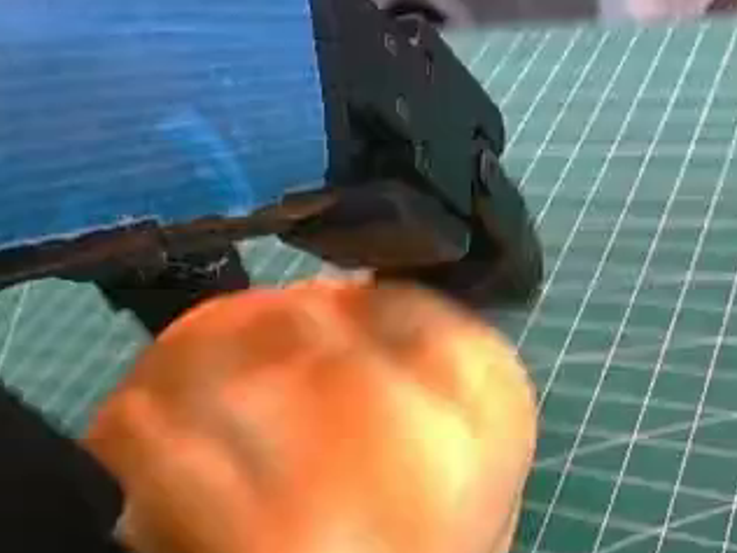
In terms of distance from the camera, by what margin does the surface at (x=728, y=465) exceed the surface at (x=159, y=479) (cm)? Reply in plain English.
Looks like 3.3 centimetres.
How far is the surface at (x=255, y=491) to the surface at (x=101, y=325) (cm)? Reply in plain English.
About 12.8 centimetres apart.
Depth to the surface at (x=255, y=491), please. Measure in cm. Reply in plain English.
Roughly 12.5 centimetres.
Determine whether the surface at (x=698, y=199) is positioned farther from the camera than the surface at (x=255, y=488).
Yes
